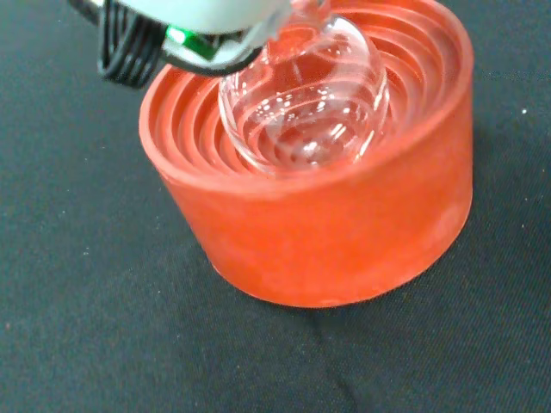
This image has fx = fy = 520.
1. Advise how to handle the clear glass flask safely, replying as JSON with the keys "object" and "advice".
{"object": "clear glass flask", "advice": "Grip it gently and lift it slowly, as glass can slip or break."}
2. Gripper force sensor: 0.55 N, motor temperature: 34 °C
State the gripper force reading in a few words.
0.55 N
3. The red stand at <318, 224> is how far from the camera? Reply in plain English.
Roughly 12.8 centimeters from the viewpoint.
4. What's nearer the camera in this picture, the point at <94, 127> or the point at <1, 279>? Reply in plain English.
The closer one is the point at <1, 279>.
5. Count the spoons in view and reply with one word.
Zero
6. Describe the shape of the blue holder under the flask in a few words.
Round, but it's orange-red, not blue.
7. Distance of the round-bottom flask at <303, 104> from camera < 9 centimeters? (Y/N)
N
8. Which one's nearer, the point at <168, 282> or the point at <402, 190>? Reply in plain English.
Going with the point at <402, 190>.
